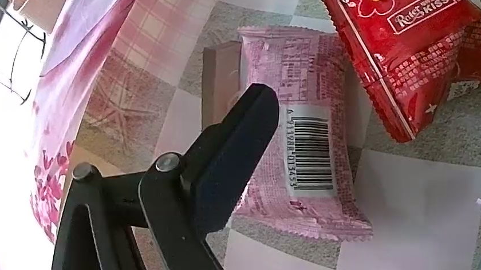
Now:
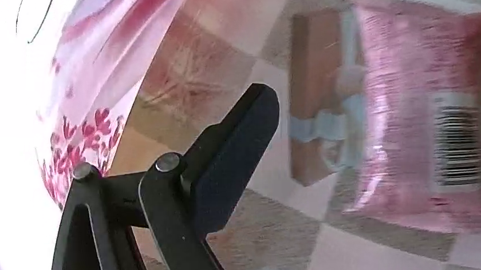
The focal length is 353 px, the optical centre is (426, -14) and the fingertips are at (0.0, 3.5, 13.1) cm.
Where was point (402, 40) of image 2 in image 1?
[265, 60]
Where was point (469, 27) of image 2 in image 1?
[324, 45]
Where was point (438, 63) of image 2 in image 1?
[291, 78]
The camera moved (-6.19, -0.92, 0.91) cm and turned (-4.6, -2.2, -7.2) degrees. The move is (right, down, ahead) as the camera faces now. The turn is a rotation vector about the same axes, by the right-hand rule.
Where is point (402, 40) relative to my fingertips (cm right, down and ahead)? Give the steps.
In image 1: (265, 60)
Lens distortion: too large to triangulate
Estimated depth ≈ 14.5 cm
Right of the camera = (x − centre x) × depth / focal length = (402 − 426) × 14.5 / 353 = -1.0 cm
Down from the camera = (y − centre y) × depth / focal length = (40 − (-14)) × 14.5 / 353 = 2.2 cm
Offset = (right, down, depth) − fingertips = (-1.0, 2.2, 14.5) − (0.0, 3.5, 13.1) = (-1.0, -1.3, 1.4) cm
Between the fingers? no
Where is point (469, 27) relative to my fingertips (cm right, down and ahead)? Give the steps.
In image 1: (324, 45)
Lens distortion: small
With the camera's turn undone = (324, 45) rotated by (4.6, 2.2, 7.2) degrees = (335, 4)
Parallax in x = 335 − 469 = -134 px
Pixels from centre = 335 − 426 = -91 px
Depth = (focal length × move right − pixels from centre × move ahead) / parallax = (353 × (-6.19) − (-91) × 0.91) / (-134) = (-2185.07 − (-82.81)) / (-134) = -2102.26 / (-134) = 15.7 cm
Right of the camera = (x − centre x) × depth / focal length = (469 − 426) × 15.7 / 353 = 1.9 cm
Down from the camera = (y − centre y) × depth / focal length = (27 − (-14)) × 15.7 / 353 = 1.8 cm
Offset = (right, down, depth) − fingertips = (1.9, 1.8, 15.7) − (0.0, 3.5, 13.1) = (1.9, -1.7, 2.6) cm
Between the fingers? no
